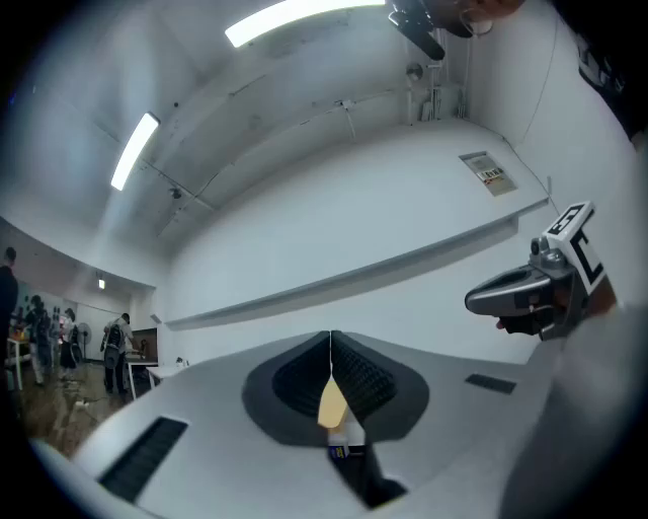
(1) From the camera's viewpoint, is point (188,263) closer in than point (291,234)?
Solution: Nope.
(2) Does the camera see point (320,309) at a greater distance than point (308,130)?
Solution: Nope.
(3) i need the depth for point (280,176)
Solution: 6.0 feet.
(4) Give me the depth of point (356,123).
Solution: 4.8 feet.
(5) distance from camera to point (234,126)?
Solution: 4.4 feet.
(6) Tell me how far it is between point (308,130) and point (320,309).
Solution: 6.5 feet.
